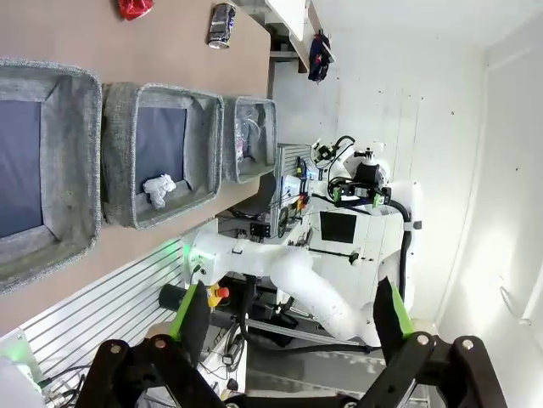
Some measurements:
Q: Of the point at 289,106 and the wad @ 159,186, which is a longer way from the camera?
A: point at 289,106
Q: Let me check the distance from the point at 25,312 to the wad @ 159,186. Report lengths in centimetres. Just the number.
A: 32
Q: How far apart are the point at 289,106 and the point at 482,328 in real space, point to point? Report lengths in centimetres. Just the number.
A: 319
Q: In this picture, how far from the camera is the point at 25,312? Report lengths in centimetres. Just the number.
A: 30
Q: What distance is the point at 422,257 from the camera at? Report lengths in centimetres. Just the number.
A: 347
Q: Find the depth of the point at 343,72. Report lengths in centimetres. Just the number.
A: 325
